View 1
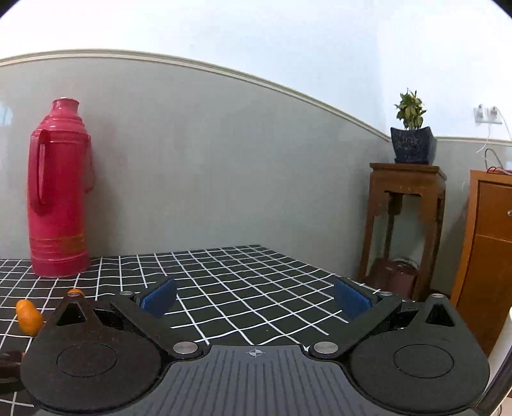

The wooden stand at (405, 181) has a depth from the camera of 796 millimetres.
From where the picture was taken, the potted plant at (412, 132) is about 774 millimetres away.
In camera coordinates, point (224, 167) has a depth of 661 millimetres.
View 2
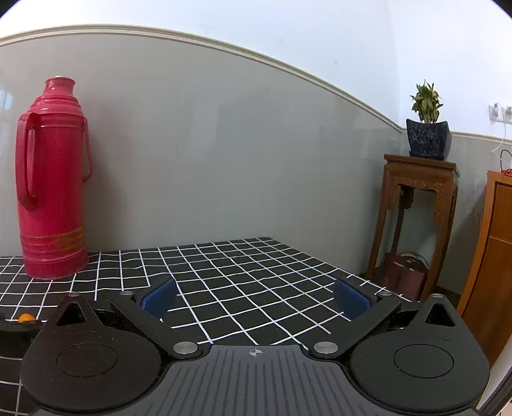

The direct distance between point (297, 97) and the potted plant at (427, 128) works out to 543 millimetres.
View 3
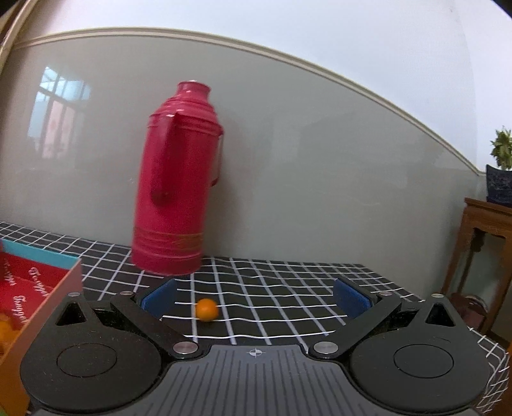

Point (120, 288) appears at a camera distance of 308 millimetres.
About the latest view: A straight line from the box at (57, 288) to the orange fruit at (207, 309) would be 181 millimetres long.
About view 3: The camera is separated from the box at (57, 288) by 174 millimetres.
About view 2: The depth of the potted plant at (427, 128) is 706 millimetres.
